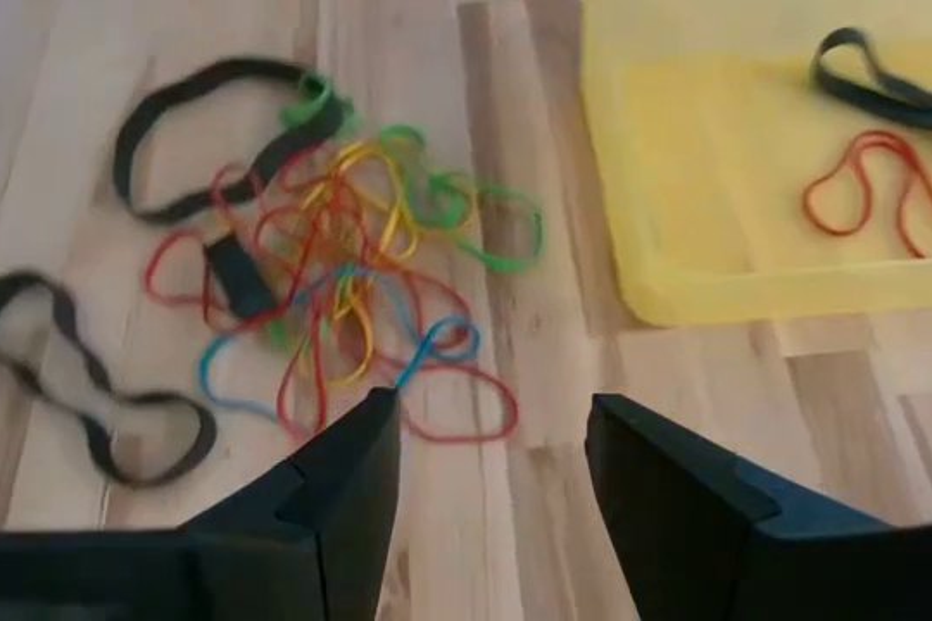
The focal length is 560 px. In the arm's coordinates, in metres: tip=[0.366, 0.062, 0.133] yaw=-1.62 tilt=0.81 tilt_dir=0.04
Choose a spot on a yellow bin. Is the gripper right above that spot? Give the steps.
Yellow bin: pixel (718, 131)
Going straight down, the gripper lands at: (501, 498)
Gap right in the image: about 0.125 m
Gap up in the image: about 0.190 m
Image right, in the arm's axes = (cos(yaw), sin(yaw)) = (cos(-1.62), sin(-1.62)) = (-0.049, -0.999)
Image up, in the arm's axes = (-sin(yaw), cos(yaw)) = (0.999, -0.049)
Move = gap right * image right + gap up * image up = 0.125 * (-0.049, -0.999) + 0.190 * (0.999, -0.049) = (0.184, -0.134) m
Goal = tip + move = (0.366, 0.062) + (0.184, -0.134) = (0.550, -0.072) m
Distance to move = sqrt(0.184^2 + (-0.134)^2) = 0.228 m
Lined up (within 0.02 m)? 0.228 >= 0.02, so no
